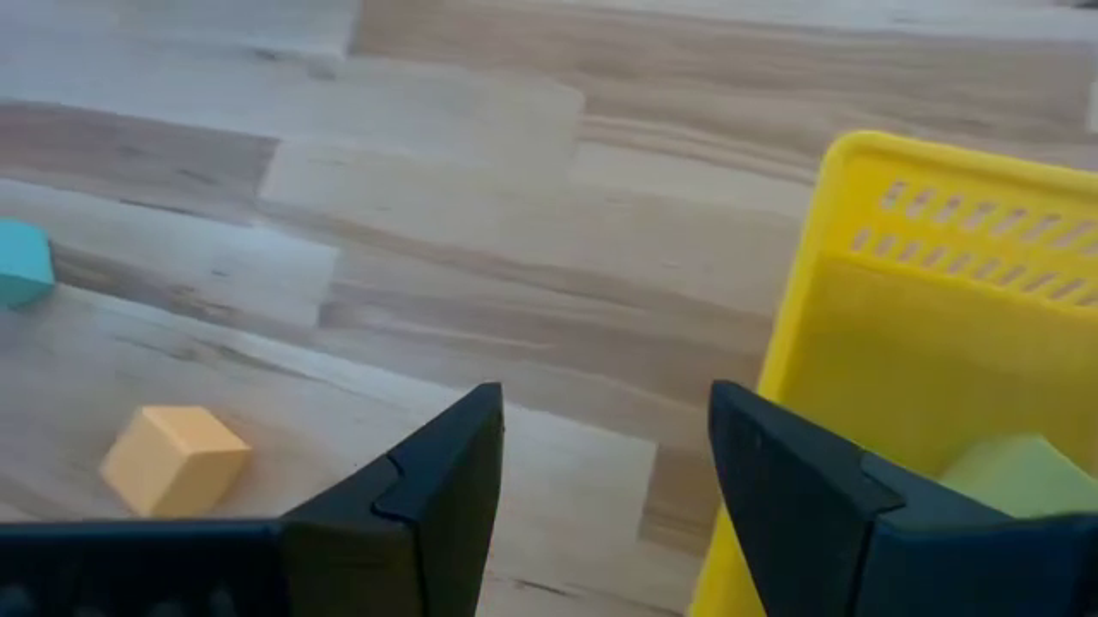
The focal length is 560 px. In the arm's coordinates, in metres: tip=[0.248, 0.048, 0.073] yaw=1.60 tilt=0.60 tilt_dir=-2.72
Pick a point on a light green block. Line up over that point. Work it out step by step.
Light green block: pixel (1013, 472)
Spot straight below the gripper: (657, 411)
Error right in the picture ~ 0.094 m
Error up in the picture ~ -0.017 m
Picture right, in the arm's axes = (cos(yaw), sin(yaw)) = (cos(1.60), sin(1.60)) = (-0.029, 1.000)
Picture up, in the arm's axes = (-sin(yaw), cos(yaw)) = (-1.000, -0.029)
Move = error right * picture right + error up * picture up = 0.094 * (-0.029, 1.000) + (-0.017) * (-1.000, -0.029) = (0.014, 0.094) m
Target = tip + move = (0.248, 0.048) + (0.014, 0.094) = (0.262, 0.142) m
Length of the move = sqrt(0.014**2 + 0.094**2) = 0.095 m
Lined up already (within 0.02 m)? 0.095 >= 0.02, so no
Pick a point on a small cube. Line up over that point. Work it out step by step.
Small cube: pixel (177, 456)
Spot straight below the gripper: (657, 411)
Error right in the picture ~ -0.167 m
Error up in the picture ~ -0.017 m
Picture right, in the arm's axes = (cos(yaw), sin(yaw)) = (cos(1.60), sin(1.60)) = (-0.029, 1.000)
Picture up, in the arm's axes = (-sin(yaw), cos(yaw)) = (-1.000, -0.029)
Move = error right * picture right + error up * picture up = -0.167 * (-0.029, 1.000) + (-0.017) * (-1.000, -0.029) = (0.022, -0.167) m
Target = tip + move = (0.248, 0.048) + (0.022, -0.167) = (0.270, -0.119) m
Length of the move = sqrt(0.022**2 + (-0.167)**2) = 0.168 m
Lined up already (within 0.02 m)? 0.168 >= 0.02, so no
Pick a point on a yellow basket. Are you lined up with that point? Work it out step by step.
Yellow basket: pixel (932, 357)
Spot straight below the gripper: (657, 411)
Error right in the picture ~ 0.089 m
Error up in the picture ~ 0.016 m
Picture right, in the arm's axes = (cos(yaw), sin(yaw)) = (cos(1.60), sin(1.60)) = (-0.029, 1.000)
Picture up, in the arm's axes = (-sin(yaw), cos(yaw)) = (-1.000, -0.029)
Move = error right * picture right + error up * picture up = 0.089 * (-0.029, 1.000) + 0.016 * (-1.000, -0.029) = (-0.019, 0.089) m
Target = tip + move = (0.248, 0.048) + (-0.019, 0.089) = (0.229, 0.137) m
Length of the move = sqrt((-0.019)**2 + 0.089**2) = 0.091 m
Lined up (within 0.02 m)? 0.091 >= 0.02, so no
